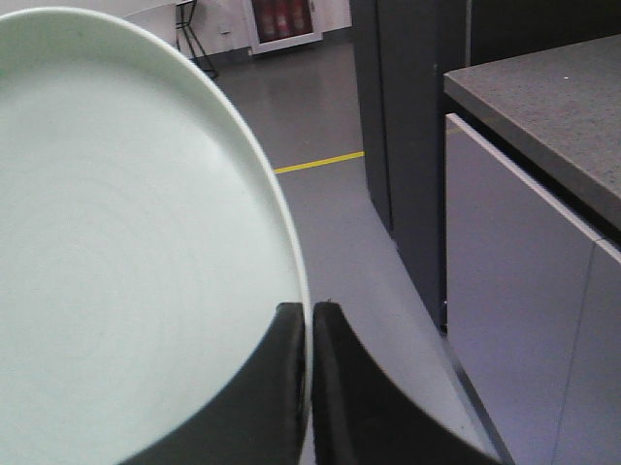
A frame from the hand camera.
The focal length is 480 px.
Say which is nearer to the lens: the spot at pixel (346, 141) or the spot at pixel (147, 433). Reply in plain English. The spot at pixel (147, 433) is closest.
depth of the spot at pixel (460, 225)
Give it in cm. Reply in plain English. The camera is 100.6 cm from the spot at pixel (460, 225).
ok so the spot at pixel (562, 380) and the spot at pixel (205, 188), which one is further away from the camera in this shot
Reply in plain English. the spot at pixel (562, 380)
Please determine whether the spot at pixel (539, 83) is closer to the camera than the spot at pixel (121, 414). no
